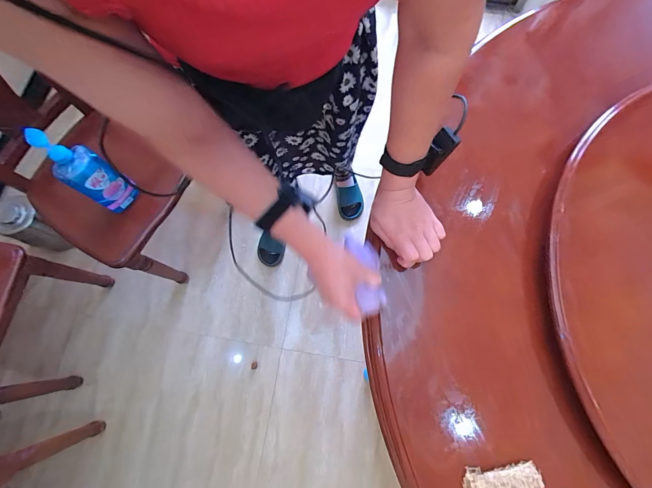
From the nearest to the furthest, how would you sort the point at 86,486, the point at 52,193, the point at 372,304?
1. the point at 372,304
2. the point at 52,193
3. the point at 86,486

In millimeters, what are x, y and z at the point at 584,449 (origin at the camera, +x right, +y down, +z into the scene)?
(361, 288, 443)

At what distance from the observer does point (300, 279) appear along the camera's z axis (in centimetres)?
128.0

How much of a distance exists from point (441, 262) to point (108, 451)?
131.0cm

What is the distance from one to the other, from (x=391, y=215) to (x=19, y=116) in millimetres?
998

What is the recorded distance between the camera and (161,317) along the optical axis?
1.228 meters

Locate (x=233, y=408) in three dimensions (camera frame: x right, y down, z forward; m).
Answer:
(-0.333, 0.596, 1.144)

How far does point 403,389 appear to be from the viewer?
0.444 m

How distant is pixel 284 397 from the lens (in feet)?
3.814

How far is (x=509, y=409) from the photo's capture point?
0.451 m

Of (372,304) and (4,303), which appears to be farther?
(4,303)

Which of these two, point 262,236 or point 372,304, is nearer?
point 372,304

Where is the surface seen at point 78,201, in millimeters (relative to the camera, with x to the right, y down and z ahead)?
(-776, -134, 995)

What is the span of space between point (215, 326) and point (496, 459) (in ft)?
3.447

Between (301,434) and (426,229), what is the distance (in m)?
0.979

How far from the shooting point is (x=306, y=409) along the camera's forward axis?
3.770ft

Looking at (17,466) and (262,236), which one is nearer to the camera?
(17,466)

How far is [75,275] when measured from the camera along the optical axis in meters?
1.110

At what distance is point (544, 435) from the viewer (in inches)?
17.32

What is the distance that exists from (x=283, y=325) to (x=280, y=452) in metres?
0.427

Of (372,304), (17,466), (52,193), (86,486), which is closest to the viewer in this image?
(372,304)

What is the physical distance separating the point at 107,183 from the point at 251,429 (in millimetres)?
915

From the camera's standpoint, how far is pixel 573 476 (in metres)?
0.425
